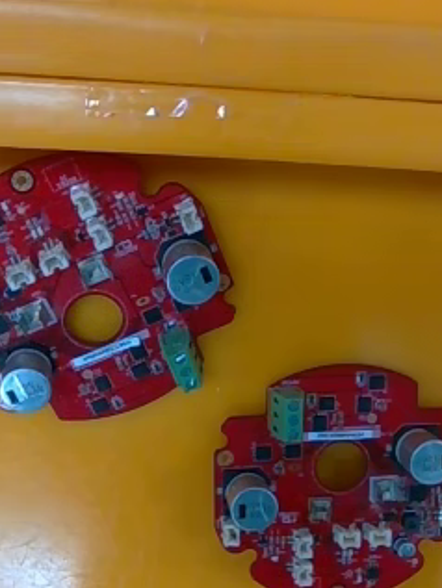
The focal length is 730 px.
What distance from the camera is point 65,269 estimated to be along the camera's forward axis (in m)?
0.225

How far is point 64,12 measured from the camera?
15.7cm

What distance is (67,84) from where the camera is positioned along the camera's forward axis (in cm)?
16.0

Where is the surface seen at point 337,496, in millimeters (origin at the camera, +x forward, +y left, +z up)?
(262, -42, -73)

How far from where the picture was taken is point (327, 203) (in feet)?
0.790

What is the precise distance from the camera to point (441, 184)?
244mm

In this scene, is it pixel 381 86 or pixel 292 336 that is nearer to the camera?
pixel 381 86

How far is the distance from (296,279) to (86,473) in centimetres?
10.2

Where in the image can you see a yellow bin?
(192, 2)

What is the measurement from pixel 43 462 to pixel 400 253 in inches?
5.63

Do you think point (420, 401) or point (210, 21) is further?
point (420, 401)

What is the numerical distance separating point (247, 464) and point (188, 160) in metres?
0.107

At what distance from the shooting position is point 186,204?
0.733 ft

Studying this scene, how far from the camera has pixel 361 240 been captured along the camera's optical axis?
246 mm

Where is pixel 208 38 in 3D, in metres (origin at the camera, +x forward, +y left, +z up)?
(0.161, 0.003, 0.055)

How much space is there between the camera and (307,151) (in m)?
0.171
